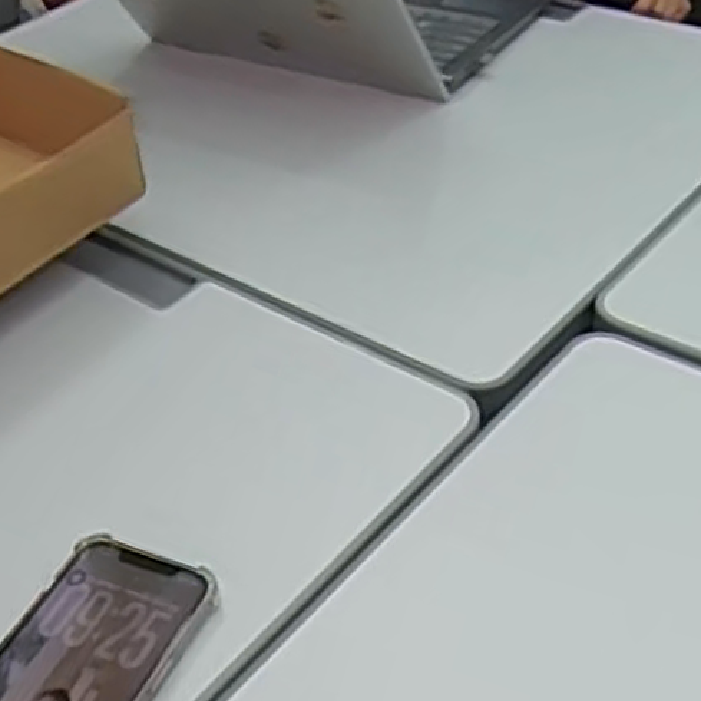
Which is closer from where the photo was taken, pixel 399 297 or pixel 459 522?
pixel 459 522

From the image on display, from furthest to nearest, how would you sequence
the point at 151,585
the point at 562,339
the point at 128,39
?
1. the point at 128,39
2. the point at 562,339
3. the point at 151,585

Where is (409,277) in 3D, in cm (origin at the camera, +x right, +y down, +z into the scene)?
(4.3, -5.4, 78.6)

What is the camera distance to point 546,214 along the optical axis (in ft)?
2.68

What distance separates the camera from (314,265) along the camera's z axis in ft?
2.54

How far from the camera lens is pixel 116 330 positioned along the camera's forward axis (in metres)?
0.67

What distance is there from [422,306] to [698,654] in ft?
1.12

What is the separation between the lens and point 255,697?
18.42 inches

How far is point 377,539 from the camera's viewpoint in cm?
53.6

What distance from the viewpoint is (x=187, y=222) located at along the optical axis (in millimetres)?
759

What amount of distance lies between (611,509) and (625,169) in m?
0.37

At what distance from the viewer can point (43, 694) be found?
18.38 inches

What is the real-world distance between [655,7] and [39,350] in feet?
2.65

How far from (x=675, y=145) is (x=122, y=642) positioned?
0.60 m

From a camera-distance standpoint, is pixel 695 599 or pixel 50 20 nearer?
pixel 695 599

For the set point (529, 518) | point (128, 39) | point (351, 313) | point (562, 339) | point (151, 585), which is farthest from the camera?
point (128, 39)

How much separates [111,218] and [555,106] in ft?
1.25

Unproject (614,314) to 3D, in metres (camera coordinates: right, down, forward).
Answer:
(0.161, -0.022, 0.646)

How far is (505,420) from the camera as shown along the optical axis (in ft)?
1.91

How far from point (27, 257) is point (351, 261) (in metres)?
0.23

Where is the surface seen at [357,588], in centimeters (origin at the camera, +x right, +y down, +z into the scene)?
(0.4, 11.7, 51.6)

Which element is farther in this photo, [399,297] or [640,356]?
[399,297]

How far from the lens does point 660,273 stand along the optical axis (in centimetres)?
67.0
